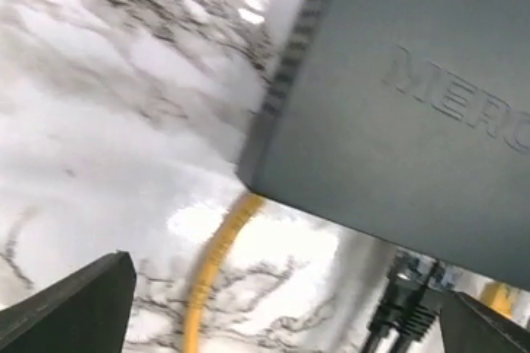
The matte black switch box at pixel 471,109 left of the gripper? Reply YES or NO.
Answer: NO
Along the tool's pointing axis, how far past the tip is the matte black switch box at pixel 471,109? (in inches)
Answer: 2.5 inches in the pointing direction.
